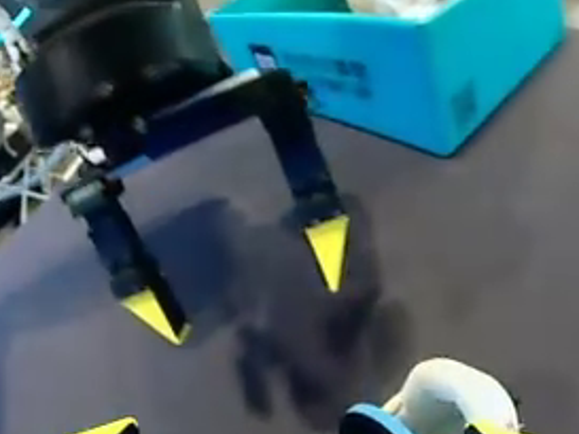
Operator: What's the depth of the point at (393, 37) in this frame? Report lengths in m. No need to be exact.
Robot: 0.35 metres
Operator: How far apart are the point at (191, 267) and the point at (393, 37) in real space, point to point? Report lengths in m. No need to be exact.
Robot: 0.29 metres
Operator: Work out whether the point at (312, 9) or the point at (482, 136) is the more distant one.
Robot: the point at (312, 9)
